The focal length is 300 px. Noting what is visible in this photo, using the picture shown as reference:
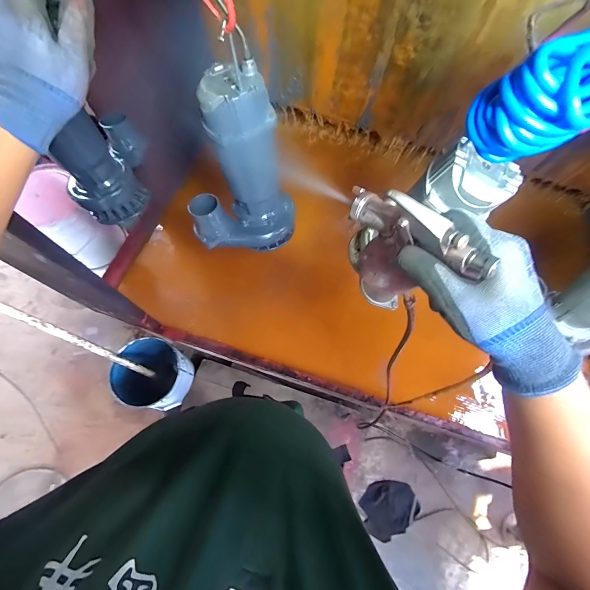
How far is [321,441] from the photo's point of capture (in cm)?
50.7

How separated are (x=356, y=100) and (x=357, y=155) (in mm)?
402

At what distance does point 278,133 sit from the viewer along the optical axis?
1610mm

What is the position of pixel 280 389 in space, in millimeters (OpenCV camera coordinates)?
(-72, 462, 1485)

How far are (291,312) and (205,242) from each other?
2.146 feet

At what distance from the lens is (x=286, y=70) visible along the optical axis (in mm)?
1244

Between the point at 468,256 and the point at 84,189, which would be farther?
the point at 84,189

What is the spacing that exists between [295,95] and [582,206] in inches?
58.70

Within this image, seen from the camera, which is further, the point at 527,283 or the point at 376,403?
the point at 376,403

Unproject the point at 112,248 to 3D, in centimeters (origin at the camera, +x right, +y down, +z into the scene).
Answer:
(-83.1, -21.0, 137.2)

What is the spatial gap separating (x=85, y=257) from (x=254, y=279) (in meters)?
0.728

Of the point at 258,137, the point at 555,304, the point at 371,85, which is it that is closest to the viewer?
the point at 258,137

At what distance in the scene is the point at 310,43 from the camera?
112.2 centimetres

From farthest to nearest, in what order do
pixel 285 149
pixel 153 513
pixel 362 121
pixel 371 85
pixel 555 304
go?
pixel 285 149 → pixel 362 121 → pixel 371 85 → pixel 555 304 → pixel 153 513

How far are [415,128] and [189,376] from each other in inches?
58.86

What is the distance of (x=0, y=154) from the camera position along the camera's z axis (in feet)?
0.947

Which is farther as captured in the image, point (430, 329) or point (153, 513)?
point (430, 329)

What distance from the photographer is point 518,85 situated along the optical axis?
21.0 cm

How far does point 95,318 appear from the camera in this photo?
165.7 centimetres

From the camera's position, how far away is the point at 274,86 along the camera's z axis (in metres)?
1.323

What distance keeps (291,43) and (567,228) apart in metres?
1.612

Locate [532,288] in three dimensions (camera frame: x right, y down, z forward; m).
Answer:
(0.178, -0.005, 0.226)

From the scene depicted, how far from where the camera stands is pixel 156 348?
1.430 metres
